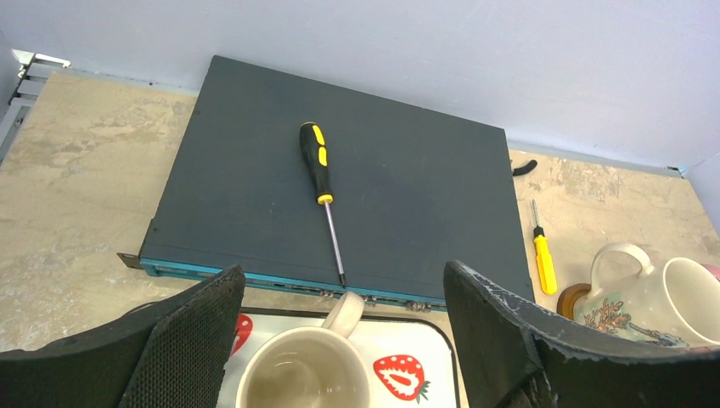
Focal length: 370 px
With y measured upward from the image's bottom edge, which of the black-handled screwdriver near (313,149) or the cream mug near (306,371) comes first when sorting by y ascending?
A: the cream mug
B: the black-handled screwdriver

A

Scanning the photo from top to bottom, do you reach the black-handled screwdriver near (313,149) after the cream mug near (306,371)?
A: yes
B: no

B

